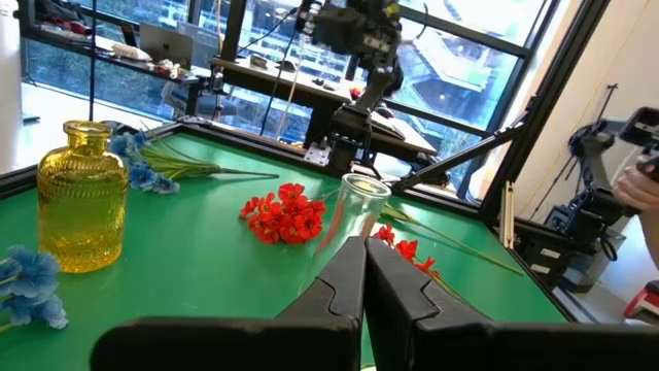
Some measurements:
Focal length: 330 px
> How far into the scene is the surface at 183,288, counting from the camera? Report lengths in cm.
33.2 cm
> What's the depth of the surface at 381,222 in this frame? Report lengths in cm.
63.8 cm
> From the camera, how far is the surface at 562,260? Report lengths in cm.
83.9 cm
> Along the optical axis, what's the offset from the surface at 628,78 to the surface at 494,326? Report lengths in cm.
-259.5 cm
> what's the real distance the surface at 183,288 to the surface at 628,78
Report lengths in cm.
354.3 cm
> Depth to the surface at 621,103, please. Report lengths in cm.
270.7 cm
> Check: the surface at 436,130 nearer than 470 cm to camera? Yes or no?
yes
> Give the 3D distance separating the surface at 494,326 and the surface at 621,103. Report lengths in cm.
363.5 cm
